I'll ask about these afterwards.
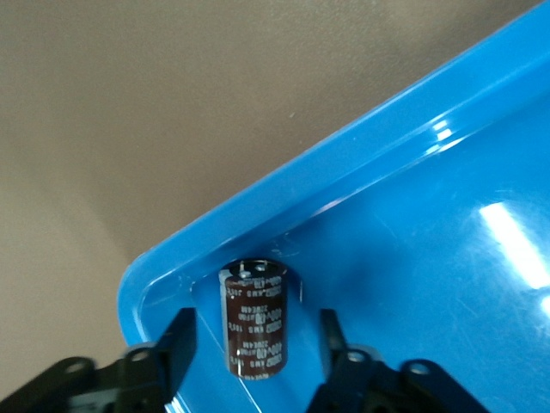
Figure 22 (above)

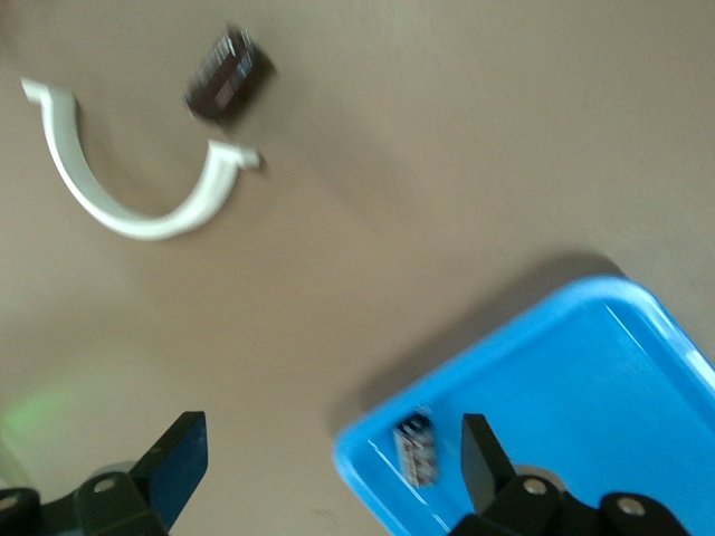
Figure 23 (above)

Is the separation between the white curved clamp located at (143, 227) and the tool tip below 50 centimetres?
Yes
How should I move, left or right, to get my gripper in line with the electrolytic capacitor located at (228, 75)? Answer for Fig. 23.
For the electrolytic capacitor located at (228, 75), it's left.
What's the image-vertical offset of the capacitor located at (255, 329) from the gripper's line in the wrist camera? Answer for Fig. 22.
Shift 1.5 centimetres up to line up.
